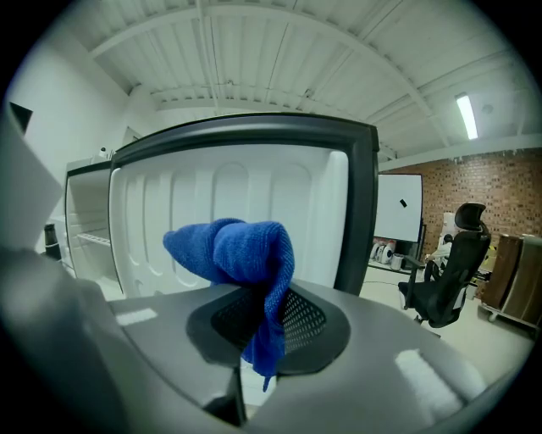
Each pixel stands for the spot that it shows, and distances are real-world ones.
Measure the straight-line distance from pixel 245,282 to pixel 172,123.
My estimate is 367.5 cm.

how far away is pixel 288,147 from the camera in this shot
It's about 11.1 cm away.

Checking: how far is pixel 172,123 from my camera right now?
About 207.4 cm.

From the camera, how far is pixel 267,329?
It's roughly 8.8 cm from the lens.

What's the depth to pixel 245,282?
Around 8.2 cm.

Measure pixel 163,146 to pixel 360,165, straight line.
Best guess: 21.5 cm.

Please report the distance between the lens and pixel 360,165.
The depth is 9.7 cm.

